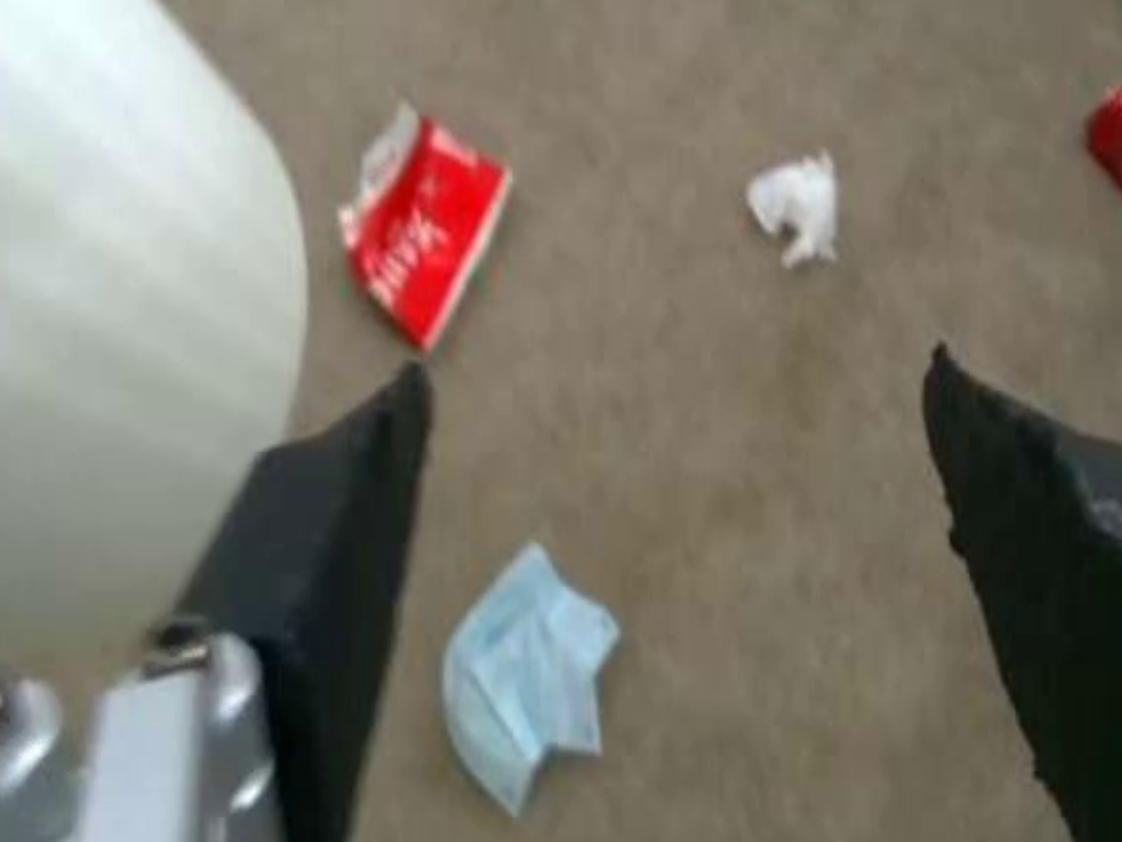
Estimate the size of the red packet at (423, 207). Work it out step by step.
Real span ~ 14.2 cm
Edge pixels: (374, 303), (458, 139)
Span in pixels = sqrt((458 - 374)**2 + (303 - 139)**2) = 184 px
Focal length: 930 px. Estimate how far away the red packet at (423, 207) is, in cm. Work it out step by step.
Depth = focal length * real span / span in pixels = 930 * 14.2 / 184 = 71.8 cm
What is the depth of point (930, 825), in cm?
54.9
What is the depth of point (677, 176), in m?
0.83
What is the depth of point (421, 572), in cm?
59.4
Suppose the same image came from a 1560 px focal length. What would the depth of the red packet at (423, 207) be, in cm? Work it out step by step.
Depth = focal length * real span / span in pixels = 1560 * 14.2 / 184 = 120.4 cm
